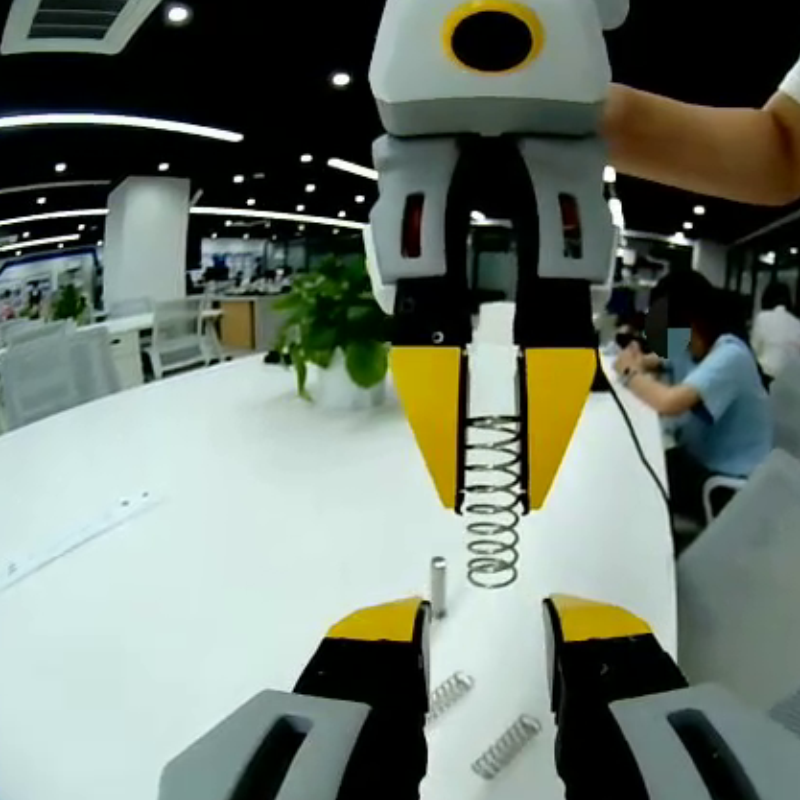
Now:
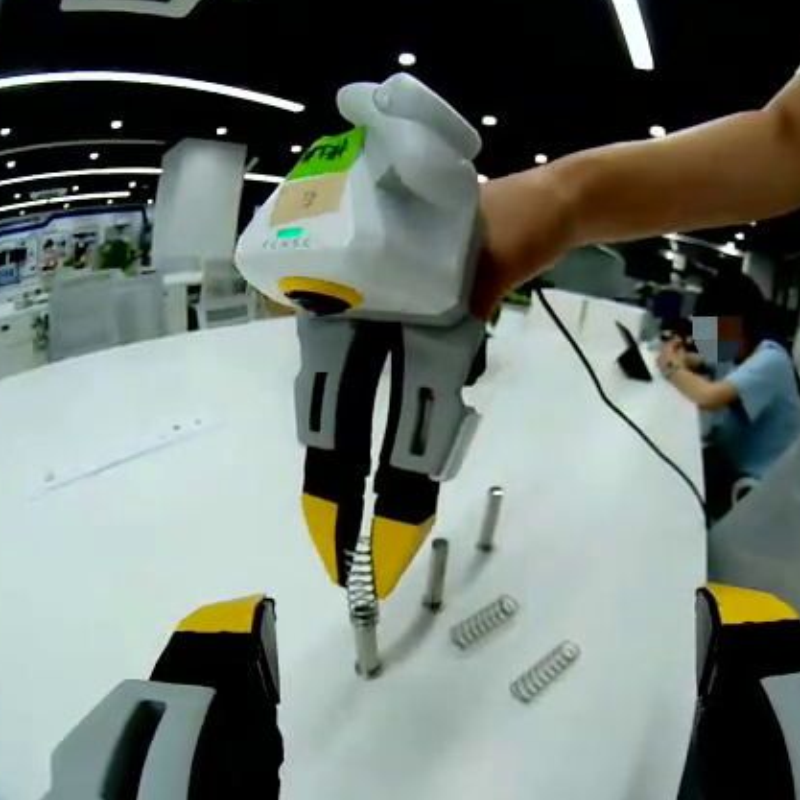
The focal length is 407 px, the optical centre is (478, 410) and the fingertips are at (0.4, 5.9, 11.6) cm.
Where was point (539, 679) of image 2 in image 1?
[501, 754]
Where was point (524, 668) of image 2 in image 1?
[485, 744]
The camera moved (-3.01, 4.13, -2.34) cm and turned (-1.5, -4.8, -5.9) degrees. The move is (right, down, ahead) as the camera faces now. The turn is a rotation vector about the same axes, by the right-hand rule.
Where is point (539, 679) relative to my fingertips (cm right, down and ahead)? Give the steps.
In image 1: (501, 754)
Lens distortion: too large to triangulate
Estimated depth: about 21.3 cm
Right of the camera: about 3.8 cm
Down from the camera: about 16.9 cm
Offset = (right, down, depth) - fingertips = (3.8, 16.9, 21.3) - (0.4, 5.9, 11.6) = (3.4, 11.0, 9.7) cm
Would the fingertips close on that exact spot? no
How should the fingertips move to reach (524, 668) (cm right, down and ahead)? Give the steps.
In image 1: (485, 744)
Lens distortion: too large to triangulate
Estimated depth: about 22.4 cm
Right of the camera: about 3.0 cm
Down from the camera: about 16.7 cm
Offset = (right, down, depth) - fingertips = (3.0, 16.7, 22.4) - (0.4, 5.9, 11.6) = (2.6, 10.8, 10.8) cm
Would the fingertips close on that exact spot? no
